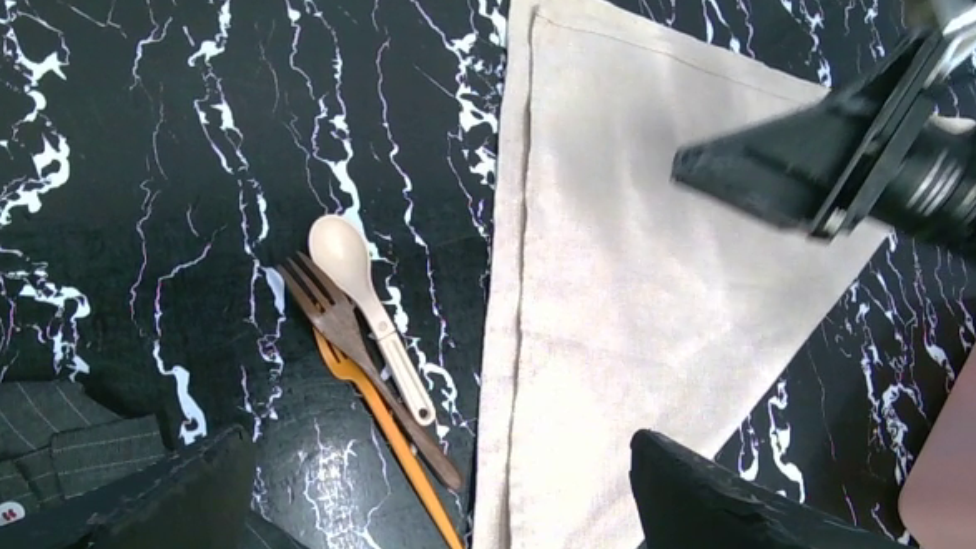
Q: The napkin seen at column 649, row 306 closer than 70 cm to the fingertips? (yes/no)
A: yes
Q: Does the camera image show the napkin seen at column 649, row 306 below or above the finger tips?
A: above
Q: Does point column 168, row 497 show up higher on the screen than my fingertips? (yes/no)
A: no
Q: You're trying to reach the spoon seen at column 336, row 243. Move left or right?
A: left
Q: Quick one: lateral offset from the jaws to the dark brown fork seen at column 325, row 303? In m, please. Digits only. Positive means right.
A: -0.070
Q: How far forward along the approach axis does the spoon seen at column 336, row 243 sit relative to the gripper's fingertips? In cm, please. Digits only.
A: 20.5
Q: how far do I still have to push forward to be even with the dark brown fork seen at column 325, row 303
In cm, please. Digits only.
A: 17.2
